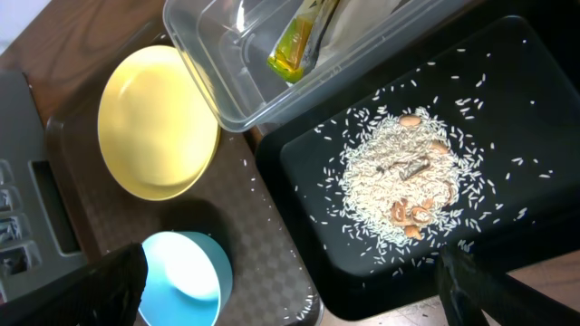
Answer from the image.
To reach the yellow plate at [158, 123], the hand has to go left.
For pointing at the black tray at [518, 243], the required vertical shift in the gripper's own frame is down.
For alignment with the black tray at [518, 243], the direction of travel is right.
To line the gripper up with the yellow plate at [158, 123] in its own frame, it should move 166 millimetres left and 39 millimetres down.
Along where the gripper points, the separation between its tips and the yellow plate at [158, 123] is 285 millimetres.
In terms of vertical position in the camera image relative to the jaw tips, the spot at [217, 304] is further down.
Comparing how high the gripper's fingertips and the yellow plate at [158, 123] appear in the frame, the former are lower.
